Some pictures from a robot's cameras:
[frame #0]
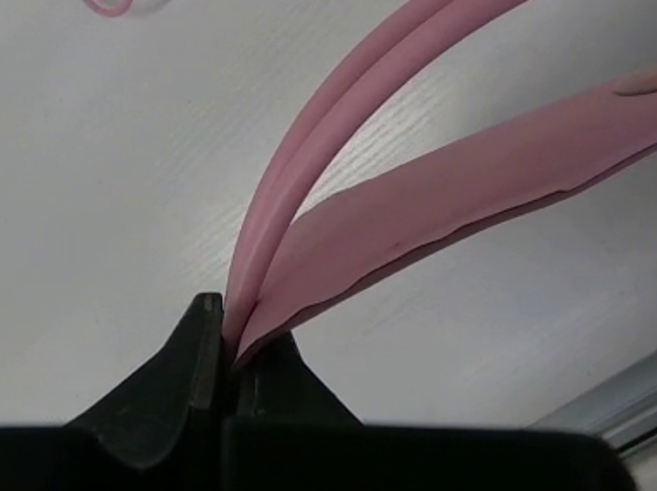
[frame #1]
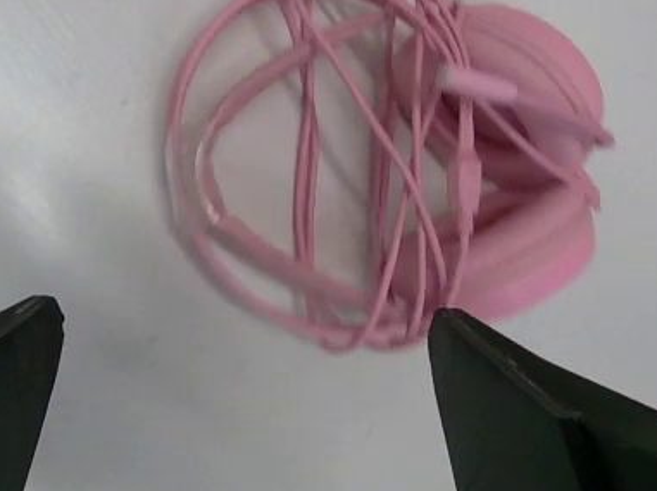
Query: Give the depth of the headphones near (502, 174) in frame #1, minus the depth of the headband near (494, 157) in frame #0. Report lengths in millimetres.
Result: 228 millimetres
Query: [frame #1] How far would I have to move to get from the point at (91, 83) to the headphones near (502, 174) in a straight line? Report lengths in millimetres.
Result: 203 millimetres
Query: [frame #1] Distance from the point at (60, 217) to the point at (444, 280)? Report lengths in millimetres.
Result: 181 millimetres
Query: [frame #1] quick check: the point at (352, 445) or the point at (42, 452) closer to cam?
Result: the point at (42, 452)
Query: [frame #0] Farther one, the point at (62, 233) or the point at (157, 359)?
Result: the point at (62, 233)
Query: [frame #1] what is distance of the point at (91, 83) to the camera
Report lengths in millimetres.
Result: 306 millimetres
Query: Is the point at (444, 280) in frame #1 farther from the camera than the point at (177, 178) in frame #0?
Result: nope
